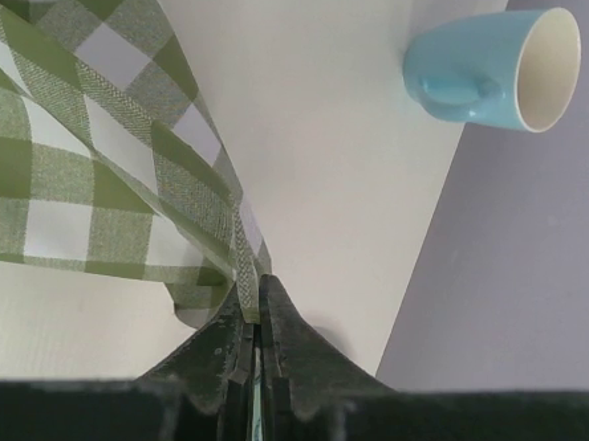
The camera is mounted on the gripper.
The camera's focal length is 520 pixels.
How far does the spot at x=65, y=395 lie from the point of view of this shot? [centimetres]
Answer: 3.2 centimetres
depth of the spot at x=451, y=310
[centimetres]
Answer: 52.7 centimetres
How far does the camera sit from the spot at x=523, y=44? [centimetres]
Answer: 33.5 centimetres
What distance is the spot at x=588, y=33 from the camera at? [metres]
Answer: 0.487 metres
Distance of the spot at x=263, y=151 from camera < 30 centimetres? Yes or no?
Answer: no
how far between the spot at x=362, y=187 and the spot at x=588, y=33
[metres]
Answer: 0.264 metres
